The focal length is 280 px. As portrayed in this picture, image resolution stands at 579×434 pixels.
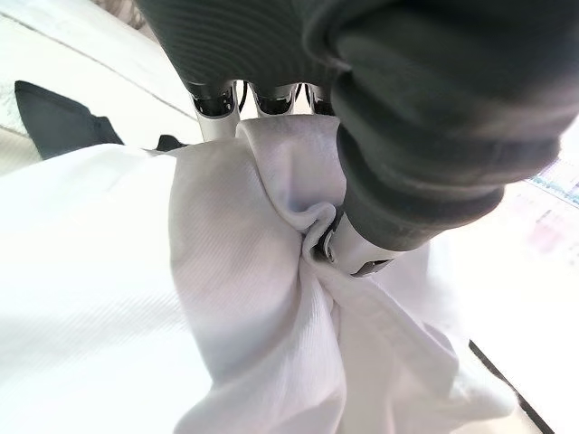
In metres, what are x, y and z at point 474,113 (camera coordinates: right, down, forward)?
(0.028, -0.019, 0.045)

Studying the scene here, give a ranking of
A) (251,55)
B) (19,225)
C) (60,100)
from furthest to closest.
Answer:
(60,100)
(19,225)
(251,55)

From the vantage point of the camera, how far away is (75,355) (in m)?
0.11

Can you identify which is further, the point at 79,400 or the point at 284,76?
the point at 79,400

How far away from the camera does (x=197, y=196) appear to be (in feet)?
0.34

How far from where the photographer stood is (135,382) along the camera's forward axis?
10.9 centimetres

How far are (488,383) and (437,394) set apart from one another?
24mm

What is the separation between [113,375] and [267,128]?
112 mm

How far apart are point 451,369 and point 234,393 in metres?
0.09

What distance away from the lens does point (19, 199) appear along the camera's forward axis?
0.443 feet

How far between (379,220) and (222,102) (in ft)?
0.22

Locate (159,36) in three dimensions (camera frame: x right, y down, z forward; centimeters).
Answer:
(-3.3, -4.7, 6.7)

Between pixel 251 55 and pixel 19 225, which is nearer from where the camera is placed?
pixel 251 55

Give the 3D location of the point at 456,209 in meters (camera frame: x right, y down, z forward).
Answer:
(0.035, -0.005, 0.061)

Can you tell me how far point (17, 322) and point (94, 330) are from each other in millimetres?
30

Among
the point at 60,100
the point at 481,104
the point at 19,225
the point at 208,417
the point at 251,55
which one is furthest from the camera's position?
the point at 60,100

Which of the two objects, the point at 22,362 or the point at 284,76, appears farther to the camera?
the point at 22,362

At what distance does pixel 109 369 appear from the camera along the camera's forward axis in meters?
0.11

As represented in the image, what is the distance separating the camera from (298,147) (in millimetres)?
100

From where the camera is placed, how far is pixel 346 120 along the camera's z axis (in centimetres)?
6.0

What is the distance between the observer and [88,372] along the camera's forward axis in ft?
0.36

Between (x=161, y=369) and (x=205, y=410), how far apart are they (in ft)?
0.08

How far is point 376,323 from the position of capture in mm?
112
